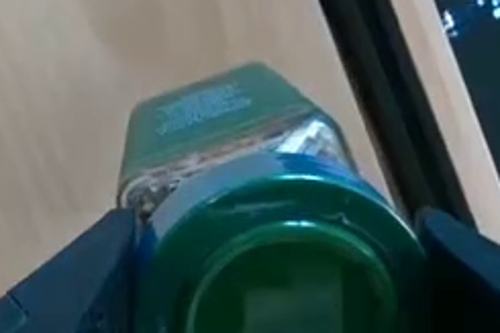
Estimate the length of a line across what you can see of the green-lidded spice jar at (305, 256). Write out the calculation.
Actual size ~ 3.8 cm
Edge pixels: (138, 272), (418, 246)
Size in pixels = sqrt((418 - 138)**2 + (272 - 246)**2) = 281 px
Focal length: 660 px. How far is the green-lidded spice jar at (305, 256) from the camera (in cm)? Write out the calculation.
Distance = focal length * actual size / size in pixels = 660 * 3.8 / 281 = 8.9 cm
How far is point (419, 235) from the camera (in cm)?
9.6
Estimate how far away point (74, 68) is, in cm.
21.4
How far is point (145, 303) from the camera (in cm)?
8.9
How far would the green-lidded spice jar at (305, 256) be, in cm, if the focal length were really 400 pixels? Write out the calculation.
Distance = focal length * actual size / size in pixels = 400 * 3.8 / 281 = 5.4 cm
